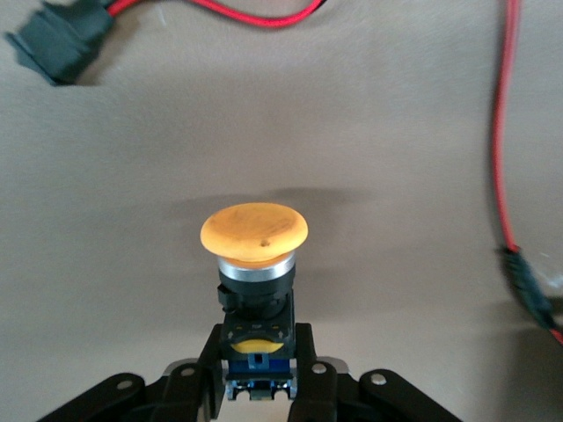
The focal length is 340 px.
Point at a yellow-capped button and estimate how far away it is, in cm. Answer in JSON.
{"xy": [255, 232], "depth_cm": 12.3}
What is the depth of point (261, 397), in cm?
13.8
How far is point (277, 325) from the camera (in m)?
0.129
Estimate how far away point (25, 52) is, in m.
0.122
